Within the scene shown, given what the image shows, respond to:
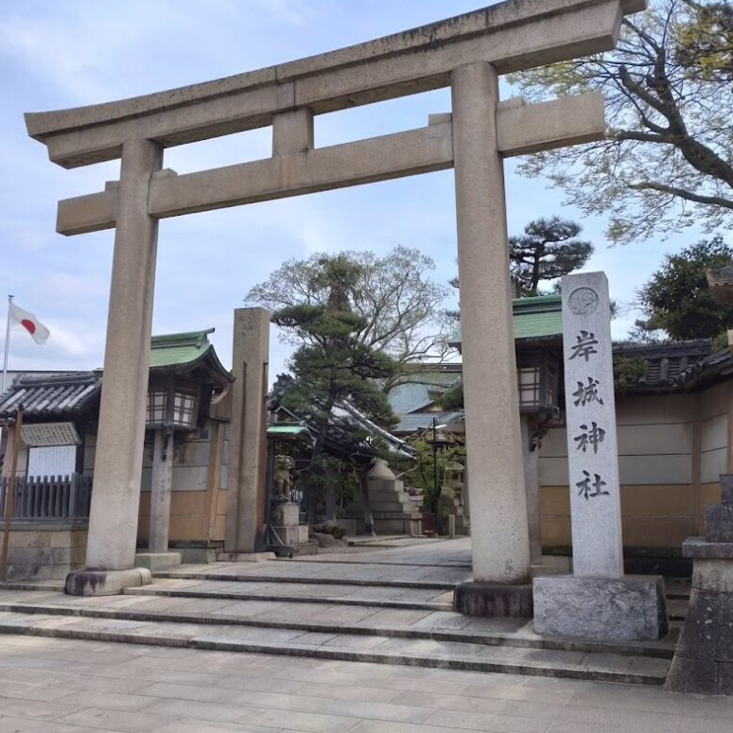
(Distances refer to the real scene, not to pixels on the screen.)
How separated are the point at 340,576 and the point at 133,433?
3.63 meters

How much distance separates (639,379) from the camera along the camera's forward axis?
1036 centimetres

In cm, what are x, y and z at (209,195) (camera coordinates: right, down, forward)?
(-227, -247, 1021)

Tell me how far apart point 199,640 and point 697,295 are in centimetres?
1415

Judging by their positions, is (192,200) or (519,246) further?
(519,246)

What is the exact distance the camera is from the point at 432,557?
13765mm

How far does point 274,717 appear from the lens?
498 centimetres

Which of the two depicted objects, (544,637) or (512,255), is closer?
(544,637)

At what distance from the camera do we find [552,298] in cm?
1057

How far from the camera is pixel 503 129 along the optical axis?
8533 millimetres

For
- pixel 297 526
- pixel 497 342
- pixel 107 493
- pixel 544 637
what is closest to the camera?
pixel 544 637

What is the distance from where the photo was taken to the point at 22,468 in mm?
12191

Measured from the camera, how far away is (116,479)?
9.97 meters

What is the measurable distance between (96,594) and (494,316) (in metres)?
6.43

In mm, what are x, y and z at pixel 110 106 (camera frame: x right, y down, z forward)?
(-3939, -3997, 10865)

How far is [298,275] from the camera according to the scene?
96.7 feet

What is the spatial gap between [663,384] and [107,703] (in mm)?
8212

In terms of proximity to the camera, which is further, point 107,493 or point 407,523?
point 407,523

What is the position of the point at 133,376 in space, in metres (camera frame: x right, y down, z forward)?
(-3.37, 0.15, 10.25)

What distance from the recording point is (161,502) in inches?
473

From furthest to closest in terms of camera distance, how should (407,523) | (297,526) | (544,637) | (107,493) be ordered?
(407,523) > (297,526) > (107,493) > (544,637)

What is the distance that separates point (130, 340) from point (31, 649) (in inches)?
174

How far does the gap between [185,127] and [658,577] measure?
8.70 metres
